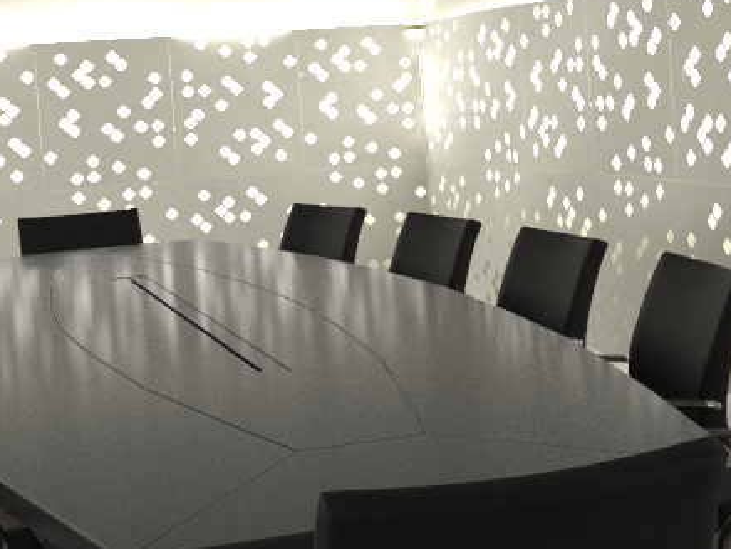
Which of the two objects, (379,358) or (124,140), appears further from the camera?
(124,140)

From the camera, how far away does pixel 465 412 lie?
2124 millimetres

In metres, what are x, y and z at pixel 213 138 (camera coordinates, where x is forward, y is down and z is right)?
(6.71, -0.62, -0.69)

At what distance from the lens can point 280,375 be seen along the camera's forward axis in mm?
2485

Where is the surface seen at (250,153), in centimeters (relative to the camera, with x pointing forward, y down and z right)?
(676, -55, -52)

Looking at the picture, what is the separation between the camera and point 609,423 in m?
2.00

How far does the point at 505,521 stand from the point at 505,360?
3.62 feet

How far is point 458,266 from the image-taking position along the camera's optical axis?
3922 millimetres

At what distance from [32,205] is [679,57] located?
122 inches

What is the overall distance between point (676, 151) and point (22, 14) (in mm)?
3189

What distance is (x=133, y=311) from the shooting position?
11.0ft

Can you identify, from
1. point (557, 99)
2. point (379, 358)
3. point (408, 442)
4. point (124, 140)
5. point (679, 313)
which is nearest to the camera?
point (408, 442)

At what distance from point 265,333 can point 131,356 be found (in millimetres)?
292

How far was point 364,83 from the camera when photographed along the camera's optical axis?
22.6ft

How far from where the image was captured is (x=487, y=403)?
7.12ft

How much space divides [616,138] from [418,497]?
155 inches

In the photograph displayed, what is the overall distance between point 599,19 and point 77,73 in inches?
102

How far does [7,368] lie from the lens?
8.91ft

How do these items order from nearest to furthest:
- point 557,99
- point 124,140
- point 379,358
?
point 379,358, point 557,99, point 124,140

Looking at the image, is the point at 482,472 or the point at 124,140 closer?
the point at 482,472

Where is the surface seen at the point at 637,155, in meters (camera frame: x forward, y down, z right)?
(5.04, -0.41, 0.92)

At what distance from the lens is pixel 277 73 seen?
6780 millimetres

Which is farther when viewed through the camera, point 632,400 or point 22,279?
point 22,279
